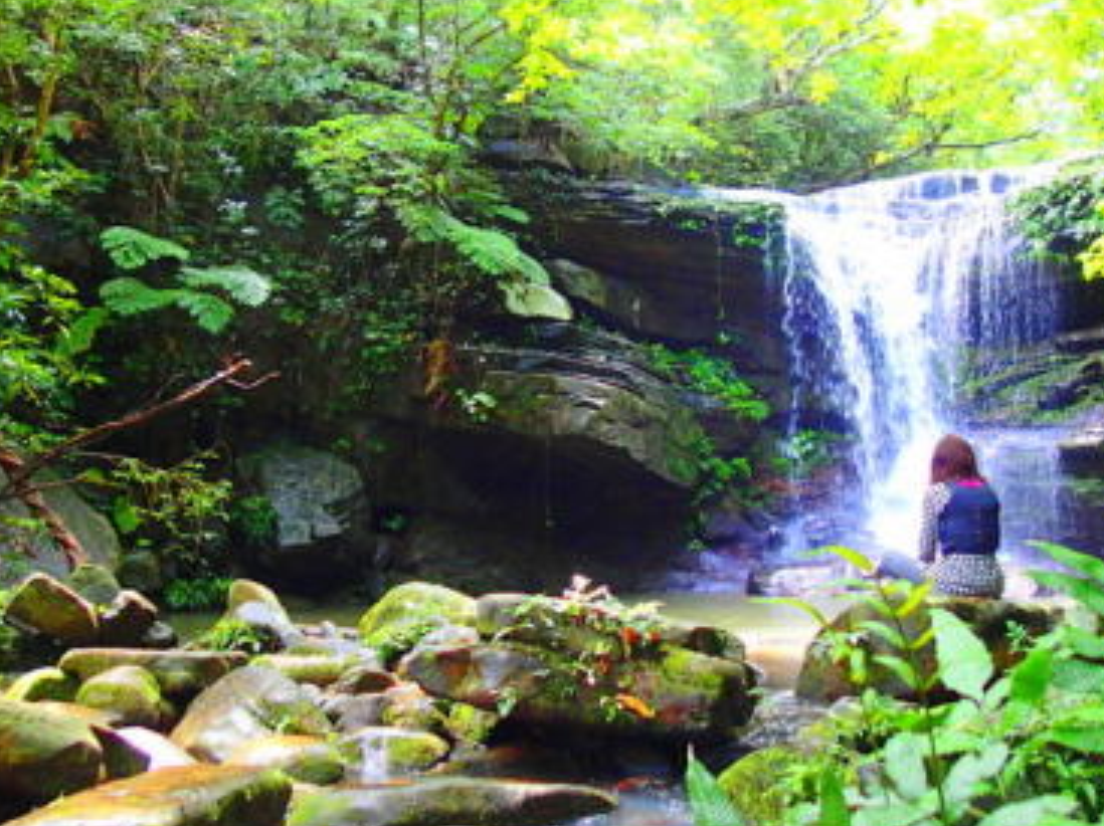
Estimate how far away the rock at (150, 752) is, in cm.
438.3
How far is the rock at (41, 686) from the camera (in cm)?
477.7
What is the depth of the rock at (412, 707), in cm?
549.6
